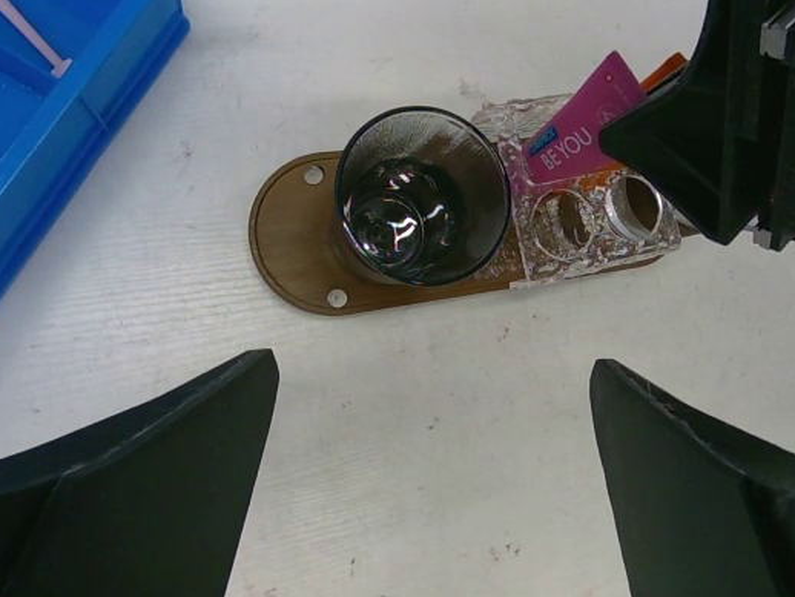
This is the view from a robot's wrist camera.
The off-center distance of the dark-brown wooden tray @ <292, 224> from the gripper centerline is 9.2 centimeters to the left.
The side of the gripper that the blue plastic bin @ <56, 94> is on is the left.
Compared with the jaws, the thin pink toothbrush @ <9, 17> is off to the left.
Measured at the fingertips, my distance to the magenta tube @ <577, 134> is 18.9 centimeters.
